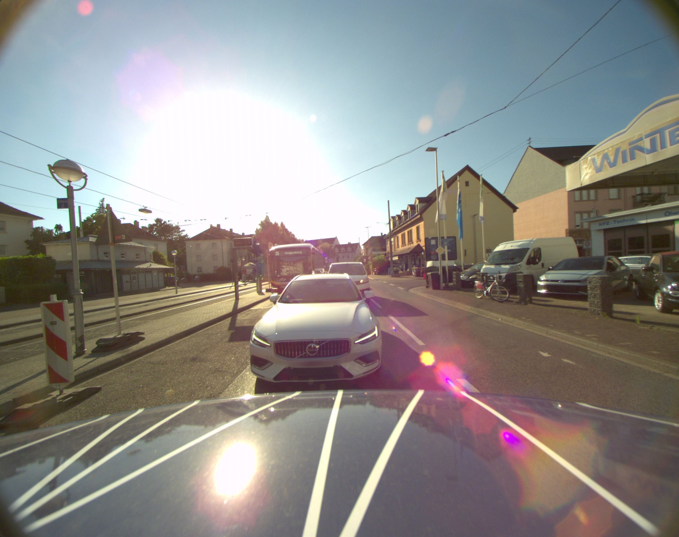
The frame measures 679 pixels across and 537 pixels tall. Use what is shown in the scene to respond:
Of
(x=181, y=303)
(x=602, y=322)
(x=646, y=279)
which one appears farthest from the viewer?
(x=181, y=303)

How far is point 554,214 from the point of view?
31.0 meters

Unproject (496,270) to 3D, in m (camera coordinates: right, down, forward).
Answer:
(7.18, -0.02, 11.01)

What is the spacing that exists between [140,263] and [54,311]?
58.2 ft

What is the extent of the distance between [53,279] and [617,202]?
59.6m

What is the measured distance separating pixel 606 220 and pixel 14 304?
138ft

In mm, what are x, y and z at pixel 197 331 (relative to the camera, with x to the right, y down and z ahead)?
(-4076, 1704, 6761)

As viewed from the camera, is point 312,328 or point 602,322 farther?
point 602,322

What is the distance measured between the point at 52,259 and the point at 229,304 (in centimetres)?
2021

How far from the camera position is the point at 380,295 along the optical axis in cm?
1396

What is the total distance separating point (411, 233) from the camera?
3425 centimetres

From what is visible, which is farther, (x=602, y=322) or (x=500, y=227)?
(x=500, y=227)

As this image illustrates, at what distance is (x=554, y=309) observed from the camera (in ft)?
25.4

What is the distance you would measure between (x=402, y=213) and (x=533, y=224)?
18465 mm

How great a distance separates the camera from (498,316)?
7.22 metres

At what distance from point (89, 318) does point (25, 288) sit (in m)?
13.3

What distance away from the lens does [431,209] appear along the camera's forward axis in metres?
28.7

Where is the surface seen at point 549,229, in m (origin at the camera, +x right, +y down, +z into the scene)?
(27.86, -5.58, 31.83)

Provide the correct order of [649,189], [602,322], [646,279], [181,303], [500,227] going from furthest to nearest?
1. [500,227]
2. [181,303]
3. [649,189]
4. [646,279]
5. [602,322]

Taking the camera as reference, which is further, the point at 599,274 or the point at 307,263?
the point at 307,263

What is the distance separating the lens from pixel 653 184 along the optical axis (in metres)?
7.47

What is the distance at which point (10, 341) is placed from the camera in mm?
6795

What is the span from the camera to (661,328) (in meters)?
5.21
